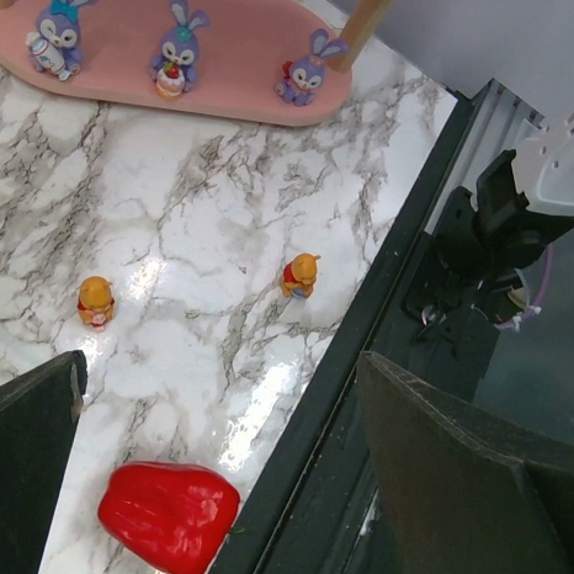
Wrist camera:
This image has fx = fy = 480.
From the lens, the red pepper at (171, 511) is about twelve inches away.
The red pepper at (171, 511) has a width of three inches.
